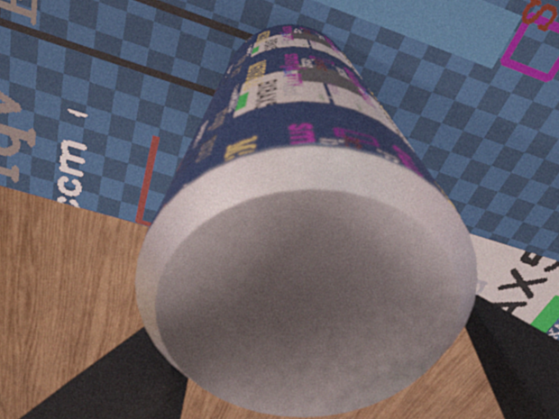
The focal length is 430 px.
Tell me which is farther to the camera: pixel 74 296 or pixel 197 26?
pixel 74 296

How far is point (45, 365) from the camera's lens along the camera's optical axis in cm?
118.9

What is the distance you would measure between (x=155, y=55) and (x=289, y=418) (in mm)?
1332

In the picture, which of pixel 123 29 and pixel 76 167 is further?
pixel 76 167

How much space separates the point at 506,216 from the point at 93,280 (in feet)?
3.334

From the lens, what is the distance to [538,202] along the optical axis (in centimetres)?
20.8

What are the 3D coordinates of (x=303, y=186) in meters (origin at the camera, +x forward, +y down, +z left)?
(0.054, -0.003, -0.003)

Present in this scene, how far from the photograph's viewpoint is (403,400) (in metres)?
1.265

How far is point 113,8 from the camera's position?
0.542 ft

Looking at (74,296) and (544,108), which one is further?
(74,296)

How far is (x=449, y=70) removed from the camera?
0.177 meters

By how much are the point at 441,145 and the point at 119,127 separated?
0.467ft

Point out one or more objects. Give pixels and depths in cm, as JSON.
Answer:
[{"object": "can", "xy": [303, 241], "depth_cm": 5.7}]

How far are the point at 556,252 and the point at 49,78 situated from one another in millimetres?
253

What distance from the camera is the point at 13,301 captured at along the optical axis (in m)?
1.073

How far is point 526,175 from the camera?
7.89 inches

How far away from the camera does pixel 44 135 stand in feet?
0.624

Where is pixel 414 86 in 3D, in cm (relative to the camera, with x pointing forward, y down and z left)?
(18.0, -5.1, -5.6)
